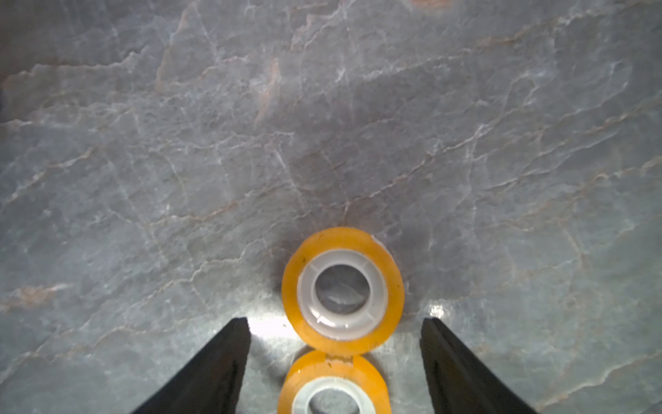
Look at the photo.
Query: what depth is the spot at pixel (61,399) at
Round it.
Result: around 13 cm
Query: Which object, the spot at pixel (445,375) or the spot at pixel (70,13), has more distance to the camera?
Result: the spot at pixel (70,13)
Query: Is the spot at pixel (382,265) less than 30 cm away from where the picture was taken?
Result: yep
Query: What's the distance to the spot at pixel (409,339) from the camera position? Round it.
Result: around 11 cm
